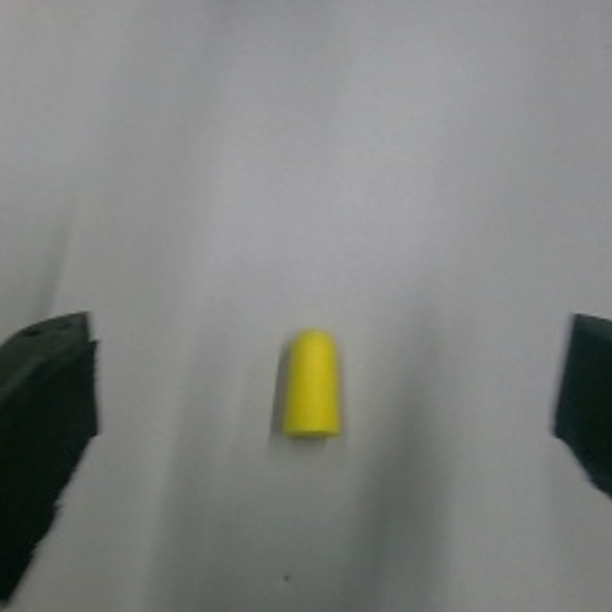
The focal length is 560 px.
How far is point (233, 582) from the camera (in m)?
0.122
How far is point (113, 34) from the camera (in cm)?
16.2
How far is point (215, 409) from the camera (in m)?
0.132
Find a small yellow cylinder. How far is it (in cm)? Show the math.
Location: (314, 383)
Edge pixels: (312, 330), (312, 434)
Apparent size = 434 - 330 = 104 px
Real size ≈ 2.4 cm
Depth = focal length * real size / apparent size = 560 * 2.4 / 104 = 12.9 cm
